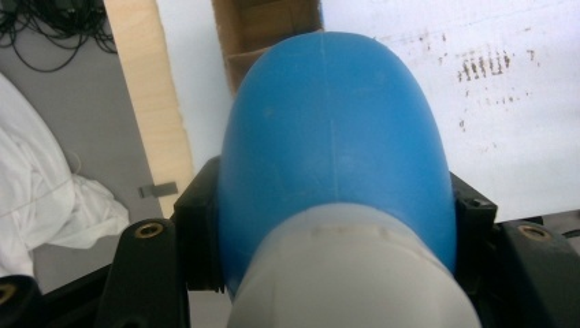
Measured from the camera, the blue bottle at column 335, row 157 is 6.6 cm away.
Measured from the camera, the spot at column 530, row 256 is 6.2 cm away.
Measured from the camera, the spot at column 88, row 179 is 121.5 cm away.
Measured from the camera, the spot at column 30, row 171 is 114.6 cm away.
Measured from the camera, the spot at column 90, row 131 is 118.3 cm away.
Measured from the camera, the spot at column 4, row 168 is 113.5 cm away.
